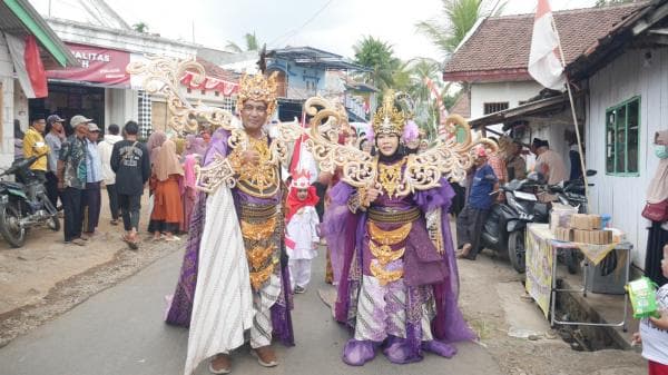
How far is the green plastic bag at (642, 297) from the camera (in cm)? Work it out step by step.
Edge pixels: (642, 276), (642, 318)
Real span ≈ 23.0 cm
Span in pixels = 318 - 276 = 42 px
Focal length ≈ 560 px
Distance = focal length · real span / span in pixels = 560 · 23.0 / 42 = 306.7 cm
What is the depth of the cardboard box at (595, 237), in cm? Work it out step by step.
Edge pixels: (573, 236), (612, 236)
Real span ≈ 34.1 cm
Span in pixels = 612 - 573 = 39 px
Distance = focal length · real span / span in pixels = 560 · 34.1 / 39 = 489.6 cm
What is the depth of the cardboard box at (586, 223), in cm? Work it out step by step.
Edge pixels: (570, 220), (601, 222)
Real span ≈ 27.1 cm
Span in pixels = √((601 - 570)² + (222 - 220)²) = 31 px
Distance = focal length · real span / span in pixels = 560 · 27.1 / 31 = 489.5 cm
